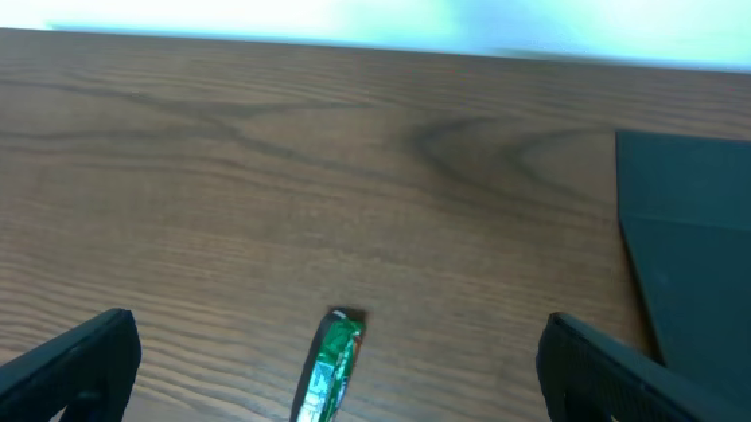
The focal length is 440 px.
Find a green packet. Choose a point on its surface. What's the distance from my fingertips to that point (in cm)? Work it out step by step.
Where the fingertips would meet: at (330, 335), depth ≈ 9.5 cm
Green packet: at (326, 372), depth ≈ 31.7 cm
Forward = object depth - fingertip depth = 31.7 - 9.5 = 22.2 cm
Right of the fingertips ≈ -0.5 cm
Down from the fingertips ≈ 10.6 cm
Total distance = sqrt(forward^2 + right^2 + down^2) = sqrt(22.2^2 + (-0.5)^2 + 10.6^2) = 24.6 cm
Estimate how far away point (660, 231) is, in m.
0.336
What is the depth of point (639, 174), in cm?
36.0
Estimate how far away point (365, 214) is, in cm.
38.4
